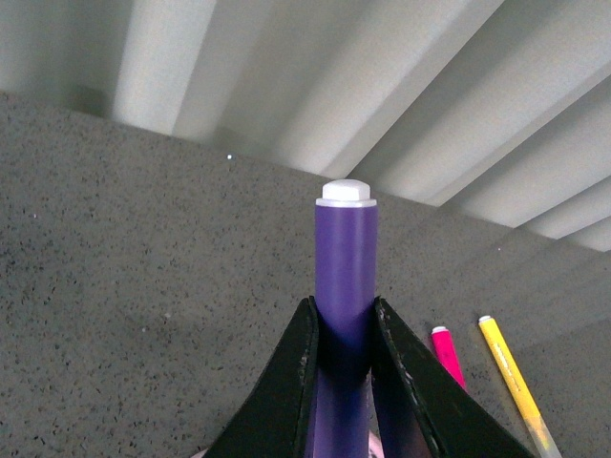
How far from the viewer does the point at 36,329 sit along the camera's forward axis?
0.674 ft

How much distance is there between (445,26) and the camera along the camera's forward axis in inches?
10.79

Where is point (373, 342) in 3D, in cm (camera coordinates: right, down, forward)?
(1.6, 2.4, 8.7)

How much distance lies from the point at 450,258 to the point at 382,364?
0.404 m

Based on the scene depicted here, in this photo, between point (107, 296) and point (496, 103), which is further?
point (496, 103)

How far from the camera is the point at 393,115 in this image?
0.354m

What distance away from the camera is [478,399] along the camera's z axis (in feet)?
1.110

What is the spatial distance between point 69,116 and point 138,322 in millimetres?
179

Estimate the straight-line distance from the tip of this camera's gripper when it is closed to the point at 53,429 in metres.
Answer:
0.173

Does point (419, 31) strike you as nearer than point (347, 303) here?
No

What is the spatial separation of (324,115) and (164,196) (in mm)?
163

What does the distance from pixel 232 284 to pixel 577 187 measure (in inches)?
18.62

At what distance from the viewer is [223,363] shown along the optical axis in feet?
0.805

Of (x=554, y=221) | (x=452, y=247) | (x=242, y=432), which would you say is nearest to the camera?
(x=242, y=432)

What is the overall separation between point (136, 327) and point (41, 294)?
5.5cm

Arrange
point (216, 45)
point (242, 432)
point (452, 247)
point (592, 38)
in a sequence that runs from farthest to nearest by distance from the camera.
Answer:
point (452, 247)
point (592, 38)
point (216, 45)
point (242, 432)

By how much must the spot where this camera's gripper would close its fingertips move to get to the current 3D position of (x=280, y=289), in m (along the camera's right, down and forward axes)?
(-0.029, 0.022, 0.200)

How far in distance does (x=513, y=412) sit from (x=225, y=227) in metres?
0.309

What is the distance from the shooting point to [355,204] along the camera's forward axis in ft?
0.283

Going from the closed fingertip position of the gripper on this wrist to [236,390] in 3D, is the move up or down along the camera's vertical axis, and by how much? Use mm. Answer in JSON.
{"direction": "down", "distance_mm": 77}

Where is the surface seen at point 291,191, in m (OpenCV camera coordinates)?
(-0.013, -0.043, 0.377)

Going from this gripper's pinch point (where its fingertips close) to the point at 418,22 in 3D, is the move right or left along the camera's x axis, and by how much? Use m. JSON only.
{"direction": "right", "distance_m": 0.075}

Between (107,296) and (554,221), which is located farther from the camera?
(554,221)

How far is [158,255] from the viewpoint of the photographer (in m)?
0.266

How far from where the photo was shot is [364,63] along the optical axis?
318 millimetres

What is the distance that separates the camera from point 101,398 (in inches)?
7.95

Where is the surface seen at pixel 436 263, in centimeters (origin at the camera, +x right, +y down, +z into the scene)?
(14.9, 3.3, 43.2)
